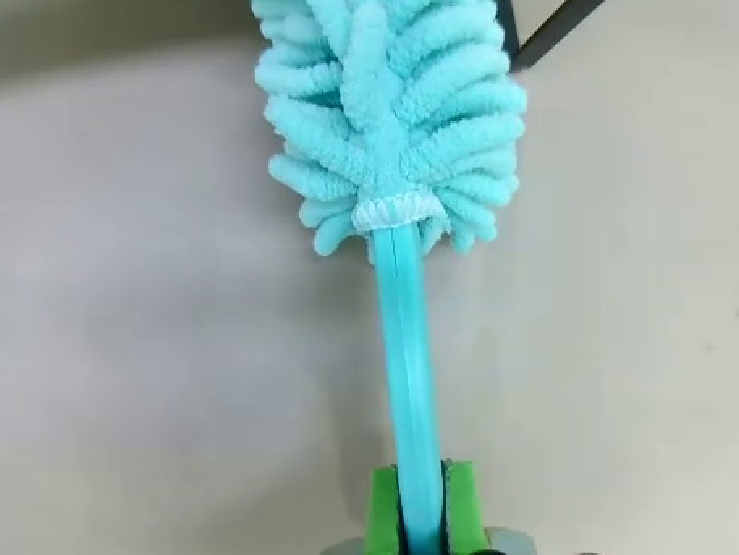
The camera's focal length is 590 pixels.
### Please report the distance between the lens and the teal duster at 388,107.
4.6 in

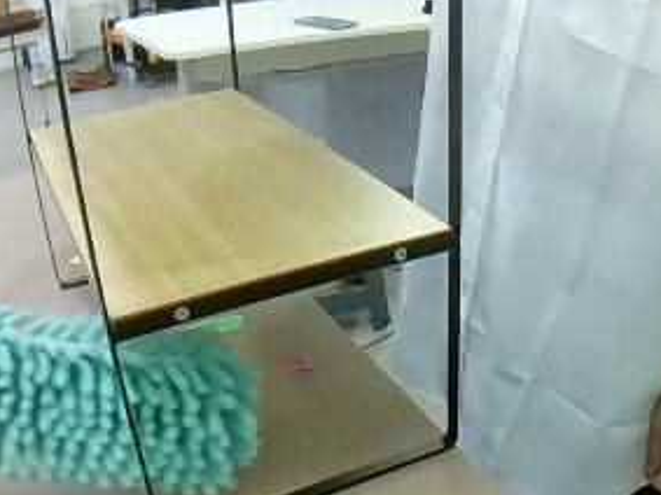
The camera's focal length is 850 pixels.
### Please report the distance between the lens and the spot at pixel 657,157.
21.0 in

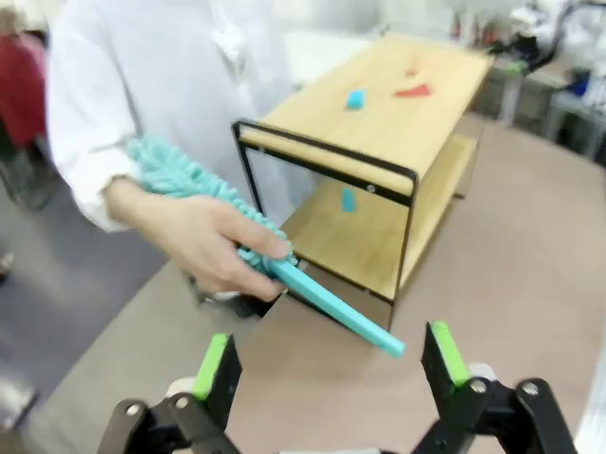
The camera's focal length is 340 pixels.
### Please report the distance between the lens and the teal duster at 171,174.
14.4 in

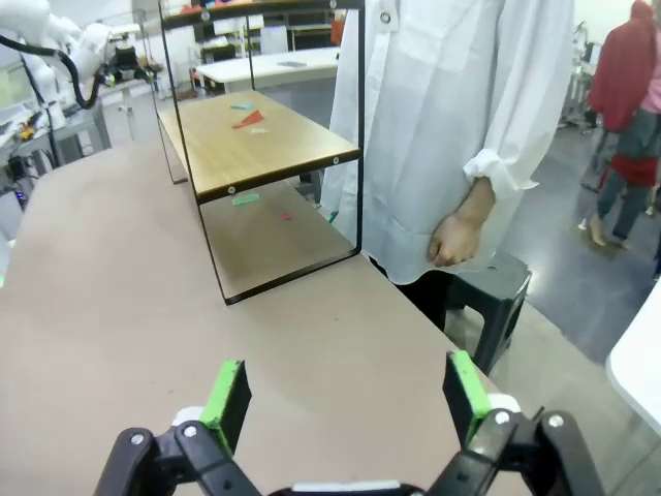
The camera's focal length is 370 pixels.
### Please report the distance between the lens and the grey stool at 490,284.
44.1 in

